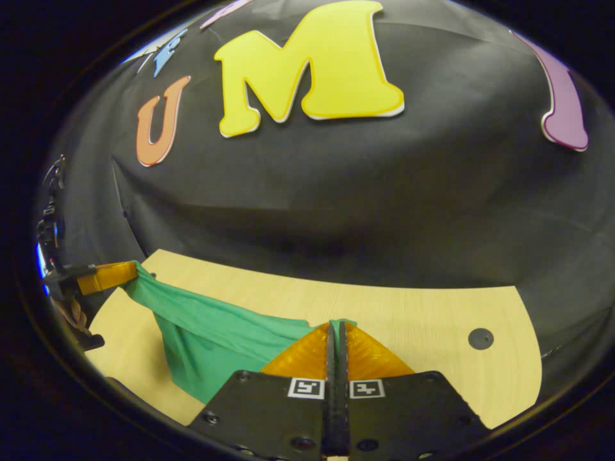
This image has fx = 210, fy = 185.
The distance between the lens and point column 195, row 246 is 591 mm.
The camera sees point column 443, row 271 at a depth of 314 mm.
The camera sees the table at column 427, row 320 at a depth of 259 mm.
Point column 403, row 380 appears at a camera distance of 56 mm.
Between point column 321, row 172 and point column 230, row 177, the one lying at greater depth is point column 230, row 177.
